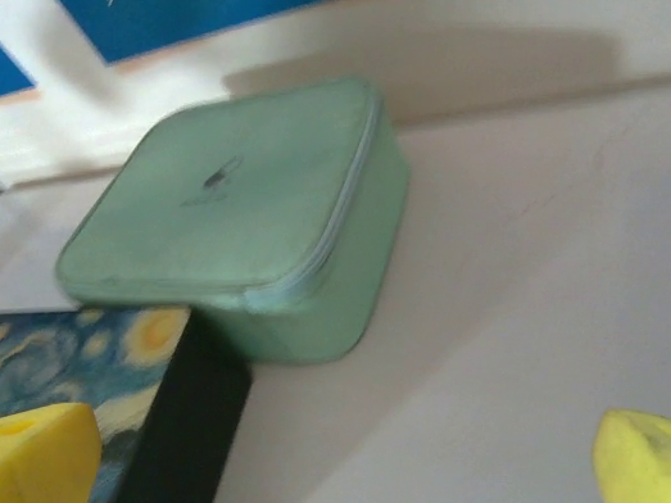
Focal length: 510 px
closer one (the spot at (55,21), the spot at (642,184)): the spot at (642,184)
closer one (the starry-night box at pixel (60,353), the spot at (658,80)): the starry-night box at pixel (60,353)
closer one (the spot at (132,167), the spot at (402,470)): the spot at (402,470)
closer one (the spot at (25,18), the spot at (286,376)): the spot at (286,376)
